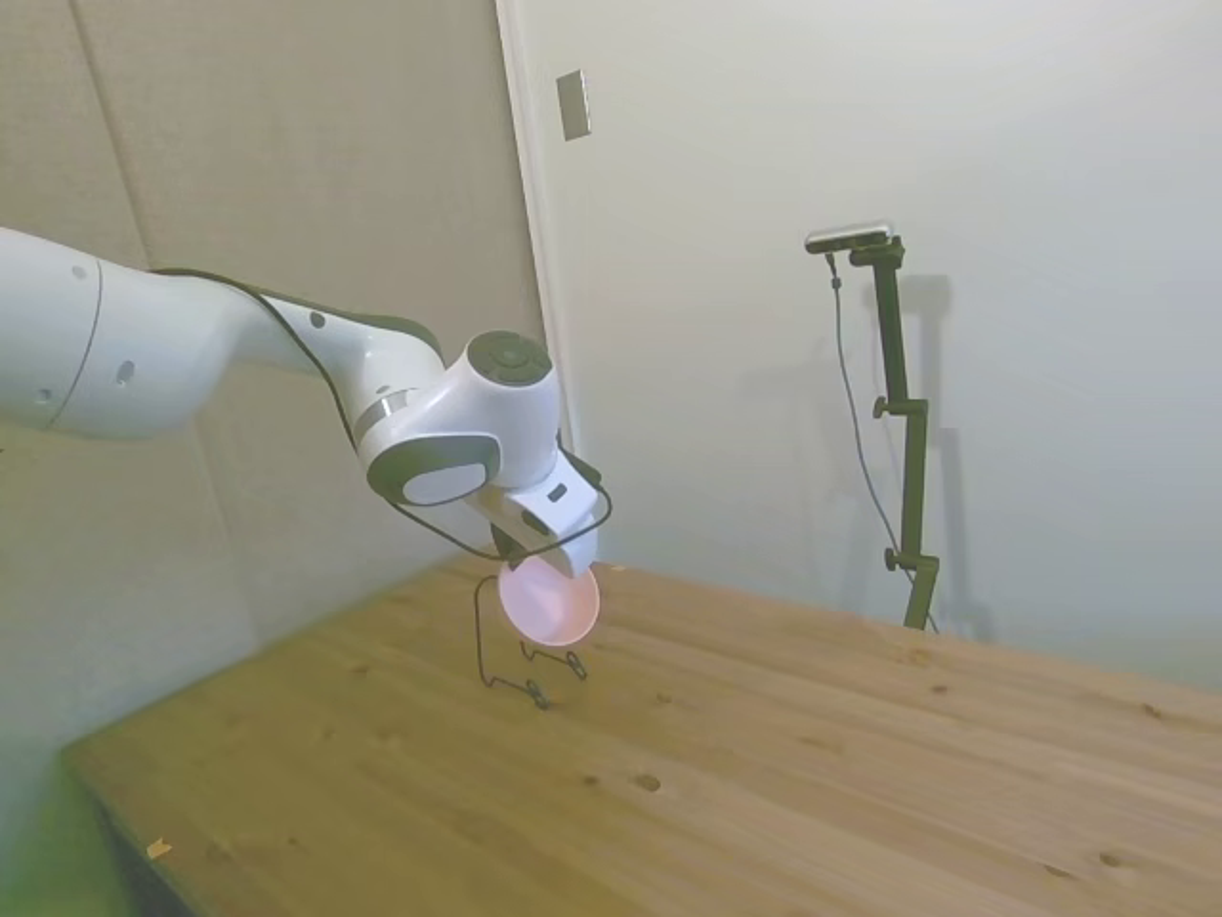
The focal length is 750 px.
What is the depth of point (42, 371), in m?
0.41
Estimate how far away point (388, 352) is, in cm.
64.6
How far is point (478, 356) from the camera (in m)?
0.60
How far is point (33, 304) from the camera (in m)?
0.40
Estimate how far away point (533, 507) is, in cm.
70.1
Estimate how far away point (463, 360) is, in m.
0.61
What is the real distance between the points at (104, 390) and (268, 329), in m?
0.16
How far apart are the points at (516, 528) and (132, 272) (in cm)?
41.7
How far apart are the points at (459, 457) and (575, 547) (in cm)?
17.3
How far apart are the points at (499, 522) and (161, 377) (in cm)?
39.6
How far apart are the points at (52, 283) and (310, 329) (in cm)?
20.8
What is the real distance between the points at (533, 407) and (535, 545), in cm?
20.3
